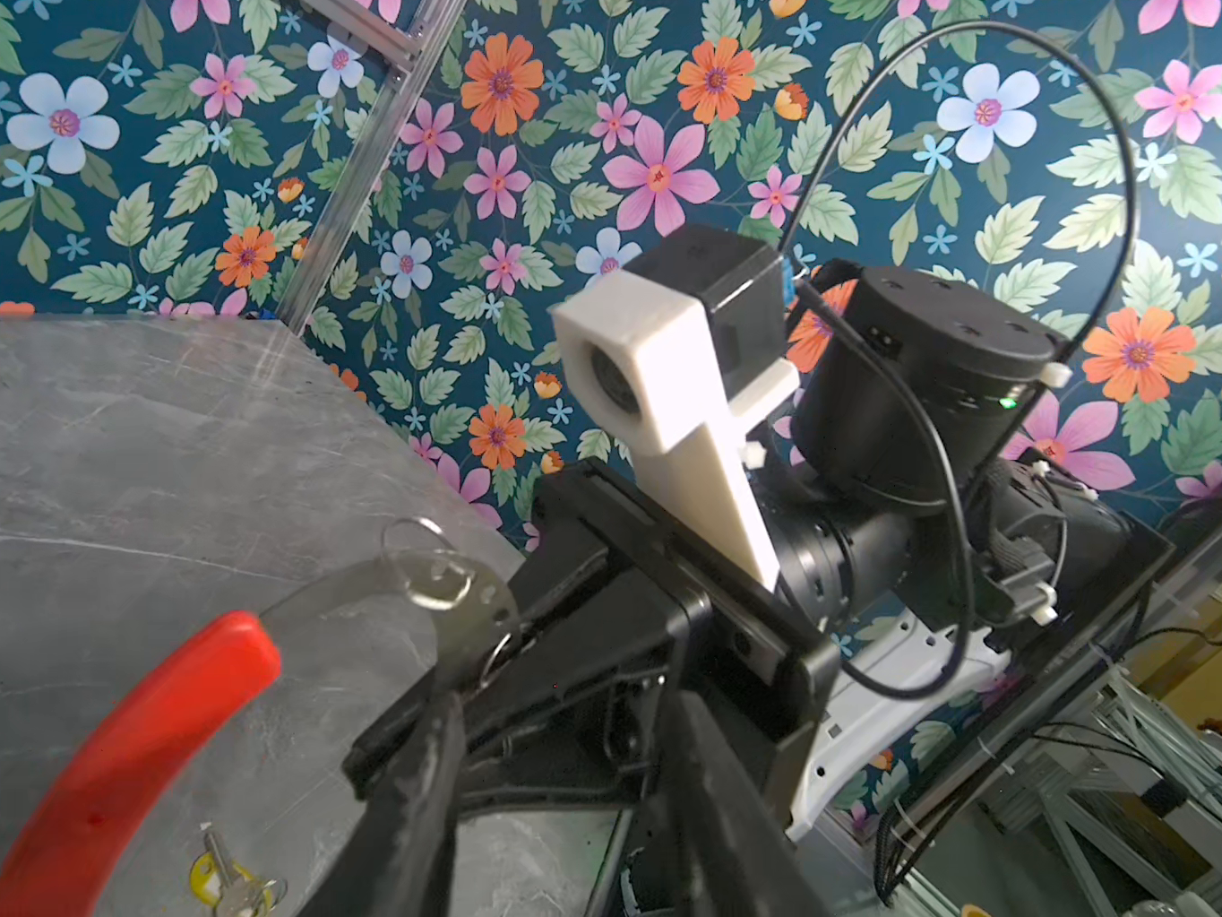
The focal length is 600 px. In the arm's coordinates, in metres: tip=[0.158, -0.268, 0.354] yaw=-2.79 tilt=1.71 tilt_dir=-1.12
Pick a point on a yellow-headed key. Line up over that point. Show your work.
Yellow-headed key: at (228, 877)
Where the gripper would land: below the image
Error right in the image ≈ -0.011 m
Error up in the image ≈ 0.177 m
Image right, in the arm's axes = (cos(yaw), sin(yaw)) = (cos(-2.79), sin(-2.79)) = (-0.939, -0.344)
Image up, in the arm's axes = (-sin(yaw), cos(yaw)) = (0.344, -0.939)
Move = error right · image right + error up · image up = -0.011 · (-0.939, -0.344) + 0.177 · (0.344, -0.939) = (0.071, -0.162) m
Target = tip + move = (0.158, -0.268) + (0.071, -0.162) = (0.229, -0.430) m
Distance to move = √(0.071² + (-0.162)²) = 0.177 m
Already lined up (within 0.02 m)? 0.177 ≥ 0.02, so no
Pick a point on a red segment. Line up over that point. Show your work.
Red segment: at (142, 756)
Where the gripper would land: below the image
Error right in the image ≈ -0.055 m
Error up in the image ≈ 0.010 m
Image right, in the arm's axes = (cos(yaw), sin(yaw)) = (cos(-2.79), sin(-2.79)) = (-0.939, -0.344)
Image up, in the arm's axes = (-sin(yaw), cos(yaw)) = (0.344, -0.939)
Move = error right · image right + error up · image up = -0.055 · (-0.939, -0.344) + 0.010 · (0.344, -0.939) = (0.055, 0.010) m
Target = tip + move = (0.158, -0.268) + (0.055, 0.010) = (0.213, -0.258) m
Distance to move = √(0.055² + 0.010²) = 0.056 m
Already lined up (within 0.02 m)? 0.056 ≥ 0.02, so no
